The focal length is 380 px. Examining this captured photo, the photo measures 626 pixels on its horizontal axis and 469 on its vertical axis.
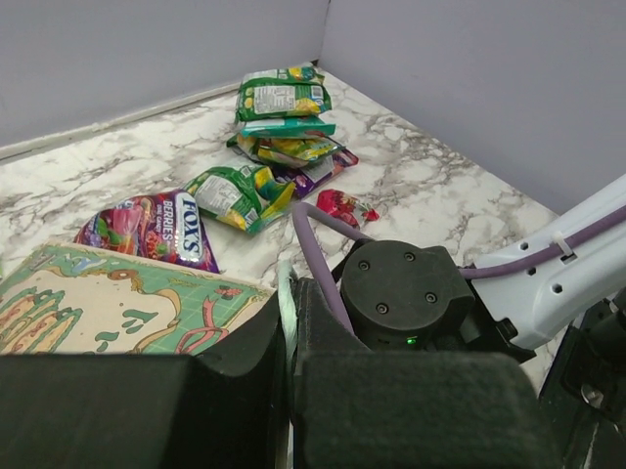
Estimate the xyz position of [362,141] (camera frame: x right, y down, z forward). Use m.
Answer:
(0.089, -0.190, 0.741)

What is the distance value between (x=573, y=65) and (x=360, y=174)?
39.4 cm

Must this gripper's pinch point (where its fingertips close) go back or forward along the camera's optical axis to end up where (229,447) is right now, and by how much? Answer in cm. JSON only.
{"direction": "back", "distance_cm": 10.3}

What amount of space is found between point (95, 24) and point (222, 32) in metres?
0.23

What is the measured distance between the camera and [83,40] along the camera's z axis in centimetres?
53.9

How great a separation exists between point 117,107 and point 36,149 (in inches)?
5.76

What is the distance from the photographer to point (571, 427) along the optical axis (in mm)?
433

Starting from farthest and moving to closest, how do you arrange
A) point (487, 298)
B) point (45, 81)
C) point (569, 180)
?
1. point (569, 180)
2. point (45, 81)
3. point (487, 298)

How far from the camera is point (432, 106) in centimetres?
81.9

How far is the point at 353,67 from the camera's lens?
0.91 meters

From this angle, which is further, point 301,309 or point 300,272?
point 300,272

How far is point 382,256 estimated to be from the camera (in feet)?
0.68

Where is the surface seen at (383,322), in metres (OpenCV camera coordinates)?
(0.032, 0.040, 0.183)

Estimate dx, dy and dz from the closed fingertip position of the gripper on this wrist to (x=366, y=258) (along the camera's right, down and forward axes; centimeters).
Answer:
(3.4, -0.8, 5.8)

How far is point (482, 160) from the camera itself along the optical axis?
0.80 m

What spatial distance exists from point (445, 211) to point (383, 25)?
44.5cm

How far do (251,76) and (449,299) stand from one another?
0.51 m

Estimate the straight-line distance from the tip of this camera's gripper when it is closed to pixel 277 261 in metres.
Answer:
0.36

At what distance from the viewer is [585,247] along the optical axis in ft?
0.72

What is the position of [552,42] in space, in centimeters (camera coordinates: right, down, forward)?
(39.4, -33.0, 63.4)

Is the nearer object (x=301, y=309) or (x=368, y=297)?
(x=301, y=309)

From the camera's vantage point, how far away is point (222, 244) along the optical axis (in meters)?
0.51

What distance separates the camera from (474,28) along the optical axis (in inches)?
27.51

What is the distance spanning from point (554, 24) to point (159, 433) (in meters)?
0.80

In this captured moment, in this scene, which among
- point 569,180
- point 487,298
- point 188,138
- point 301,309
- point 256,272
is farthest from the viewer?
point 569,180

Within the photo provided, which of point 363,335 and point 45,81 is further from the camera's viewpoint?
point 45,81

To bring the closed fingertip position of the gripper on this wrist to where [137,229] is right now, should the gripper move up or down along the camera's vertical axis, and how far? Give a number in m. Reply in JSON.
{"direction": "up", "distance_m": 0.030}
